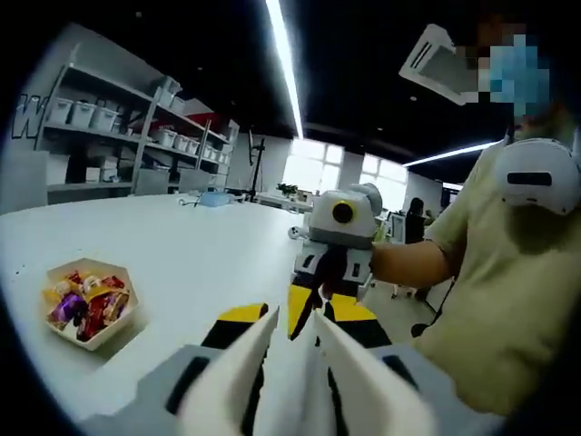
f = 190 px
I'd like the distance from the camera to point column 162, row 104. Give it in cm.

169.9 centimeters

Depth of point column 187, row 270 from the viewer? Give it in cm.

36.8 centimeters

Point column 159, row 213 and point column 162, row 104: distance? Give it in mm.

2059 millimeters

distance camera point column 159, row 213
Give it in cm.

71.6 centimeters

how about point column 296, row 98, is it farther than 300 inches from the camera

Nope

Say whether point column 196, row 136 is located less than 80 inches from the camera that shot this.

Nope

